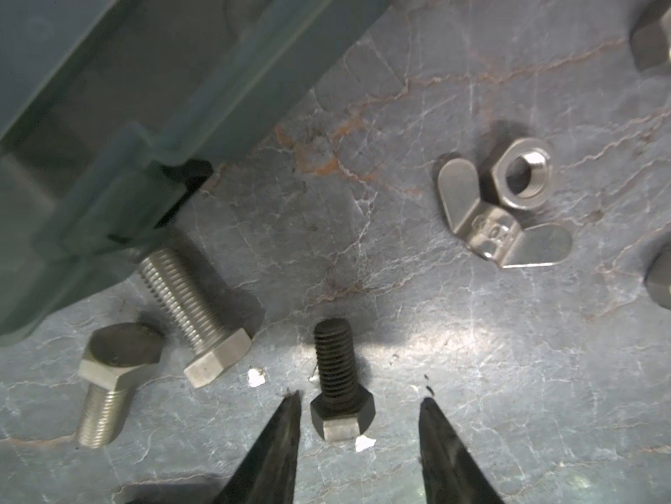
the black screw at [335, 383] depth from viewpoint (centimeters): 11
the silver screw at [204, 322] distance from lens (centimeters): 11
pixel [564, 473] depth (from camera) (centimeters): 13
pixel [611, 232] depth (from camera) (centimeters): 11
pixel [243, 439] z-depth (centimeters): 14
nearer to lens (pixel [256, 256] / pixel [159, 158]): pixel [159, 158]
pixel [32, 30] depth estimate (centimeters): 9
